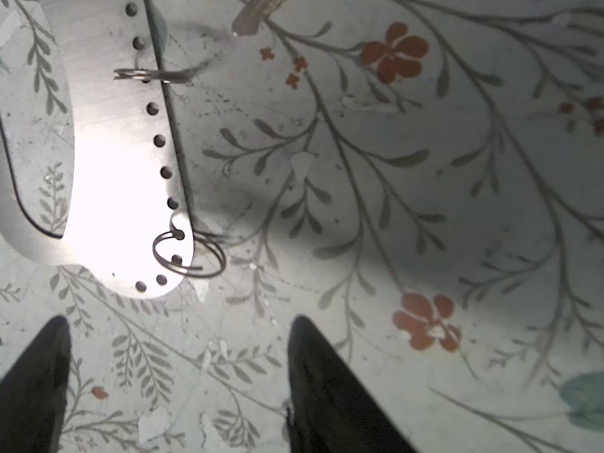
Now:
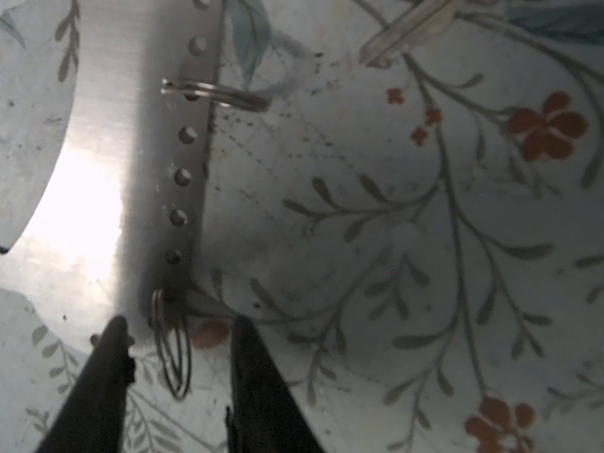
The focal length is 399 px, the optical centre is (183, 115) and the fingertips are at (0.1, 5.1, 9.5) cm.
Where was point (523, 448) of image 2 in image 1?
[451, 337]
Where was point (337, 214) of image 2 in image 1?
[245, 154]
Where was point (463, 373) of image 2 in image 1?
[379, 274]
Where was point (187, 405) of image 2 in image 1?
[167, 327]
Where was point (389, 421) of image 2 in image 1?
[328, 324]
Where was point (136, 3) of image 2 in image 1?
[91, 30]
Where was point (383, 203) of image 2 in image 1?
[278, 139]
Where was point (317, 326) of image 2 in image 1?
[251, 249]
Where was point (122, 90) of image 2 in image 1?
[101, 92]
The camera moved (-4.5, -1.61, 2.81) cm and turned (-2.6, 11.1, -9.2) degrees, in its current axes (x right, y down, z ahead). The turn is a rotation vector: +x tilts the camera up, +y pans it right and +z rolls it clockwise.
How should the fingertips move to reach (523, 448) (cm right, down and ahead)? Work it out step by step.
In image 1: (451, 337)
Lens distortion: small
Without the rotation = (451, 337) rotated by (2.6, -11.1, 9.2) degrees = (315, 324)
Shift in x = 315 - 523 = -208 px
Pixels from centre = 315 - 183 = 132 px
Depth = (focal length · move right - pixels from centre · move ahead) / shift = (399 · (-4.5) - 132 · 2.81) / (-208) = (-1795.5 - 370.92) / (-208) = -2166.42 / (-208) = 10.4 cm
Right of the camera ≈ 8.9 cm
Down from the camera ≈ 8.1 cm
From the fingertips = (right, down, depth) - fingertips = (8.9, 8.1, 10.4) - (0.1, 5.1, 9.5) = (8.8, 3.0, 0.9) cm
Would closing now pinch that exact spot? no
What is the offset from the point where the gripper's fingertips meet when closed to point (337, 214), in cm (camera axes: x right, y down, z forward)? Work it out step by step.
In image 1: (245, 154)
Lens distortion: small
Without the rotation = (245, 154) rotated by (2.6, -11.1, 9.2) degrees = (162, 139)
Shift in x = 162 - 337 = -175 px
Pixels from centre = 162 - 183 = -21 px
Depth = (focal length · move right - pixels from centre · move ahead) / shift = (399 · (-4.5) - (-21) · 2.81) / (-175) = (-1795.5 - (-59.01)) / (-175) = -1736.49 / (-175) = 9.9 cm
Right of the camera ≈ 3.9 cm
Down from the camera ≈ 2.3 cm
From the fingertips = (right, down, depth) - fingertips = (3.9, 2.3, 9.9) - (0.1, 5.1, 9.5) = (3.8, -2.8, 0.4) cm
Would closing now pinch that exact spot? no
